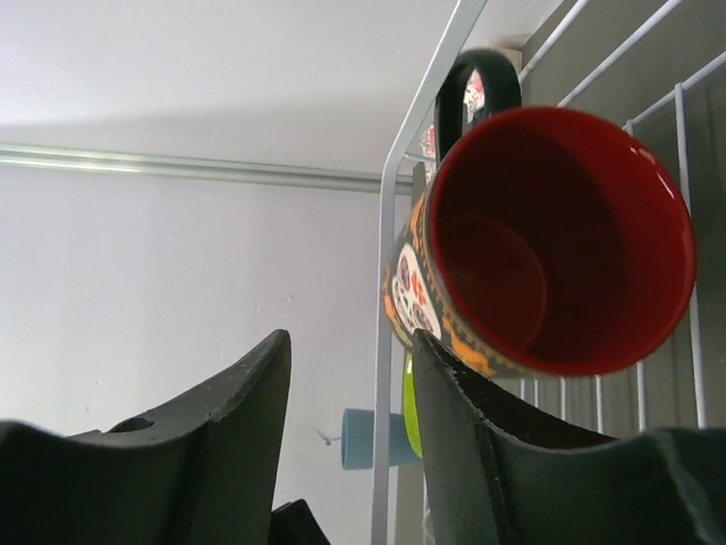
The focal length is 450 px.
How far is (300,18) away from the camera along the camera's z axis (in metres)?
0.355

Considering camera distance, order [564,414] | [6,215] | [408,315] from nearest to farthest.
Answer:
1. [408,315]
2. [564,414]
3. [6,215]

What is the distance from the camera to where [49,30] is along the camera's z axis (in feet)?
1.275

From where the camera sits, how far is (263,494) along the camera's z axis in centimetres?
10.1

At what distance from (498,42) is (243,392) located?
0.379m

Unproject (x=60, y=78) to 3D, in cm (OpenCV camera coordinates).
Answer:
(-33.0, -21.6, 48.0)

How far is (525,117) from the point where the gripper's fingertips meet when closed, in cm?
10.5

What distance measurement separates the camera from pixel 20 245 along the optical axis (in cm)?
74.1

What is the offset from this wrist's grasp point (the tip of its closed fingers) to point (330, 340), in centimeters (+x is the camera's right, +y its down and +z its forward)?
(-5.4, 9.5, 65.4)

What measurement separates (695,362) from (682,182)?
0.077 meters

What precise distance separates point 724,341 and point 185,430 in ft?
0.637

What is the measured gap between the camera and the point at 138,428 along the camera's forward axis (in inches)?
2.68

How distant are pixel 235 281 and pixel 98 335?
249 millimetres

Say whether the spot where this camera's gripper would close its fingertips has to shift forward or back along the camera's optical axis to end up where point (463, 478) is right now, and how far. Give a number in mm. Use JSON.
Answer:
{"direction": "back", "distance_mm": 72}

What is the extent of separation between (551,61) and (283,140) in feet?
1.379

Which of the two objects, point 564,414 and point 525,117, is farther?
point 564,414

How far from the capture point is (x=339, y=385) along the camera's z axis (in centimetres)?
80.4

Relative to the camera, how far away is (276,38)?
385 millimetres

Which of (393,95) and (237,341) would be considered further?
(237,341)

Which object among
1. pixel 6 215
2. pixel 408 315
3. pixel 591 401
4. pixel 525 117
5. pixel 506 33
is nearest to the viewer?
pixel 525 117

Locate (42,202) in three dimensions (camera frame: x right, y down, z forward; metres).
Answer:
(-0.544, -0.125, 0.746)

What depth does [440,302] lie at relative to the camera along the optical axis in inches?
6.47

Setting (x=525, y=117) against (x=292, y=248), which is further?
(x=292, y=248)

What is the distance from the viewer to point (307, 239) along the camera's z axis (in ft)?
2.625

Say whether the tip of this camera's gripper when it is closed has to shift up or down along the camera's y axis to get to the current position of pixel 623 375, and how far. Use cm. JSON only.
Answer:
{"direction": "down", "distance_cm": 2.9}

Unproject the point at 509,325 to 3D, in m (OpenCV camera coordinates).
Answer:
(0.068, 0.023, 0.205)

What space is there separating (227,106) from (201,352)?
0.432 metres
